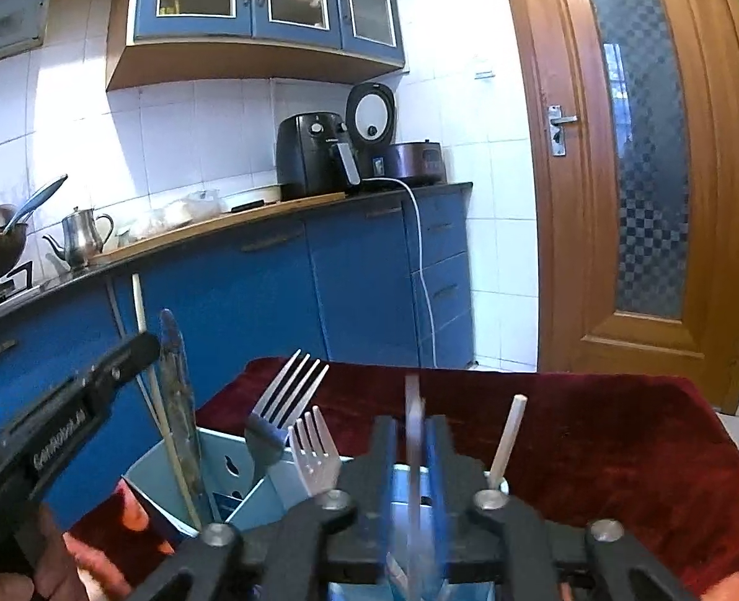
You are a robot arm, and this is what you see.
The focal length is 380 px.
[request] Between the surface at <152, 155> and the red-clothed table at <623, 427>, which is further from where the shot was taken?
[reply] the surface at <152, 155>
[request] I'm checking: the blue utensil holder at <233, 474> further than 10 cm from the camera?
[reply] yes
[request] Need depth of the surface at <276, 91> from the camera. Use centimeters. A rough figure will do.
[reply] 129 cm
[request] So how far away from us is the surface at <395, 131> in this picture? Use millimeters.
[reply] 1518 mm
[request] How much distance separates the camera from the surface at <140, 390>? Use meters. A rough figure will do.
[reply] 0.62 m
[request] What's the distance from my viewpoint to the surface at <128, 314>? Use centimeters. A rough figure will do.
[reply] 59 cm
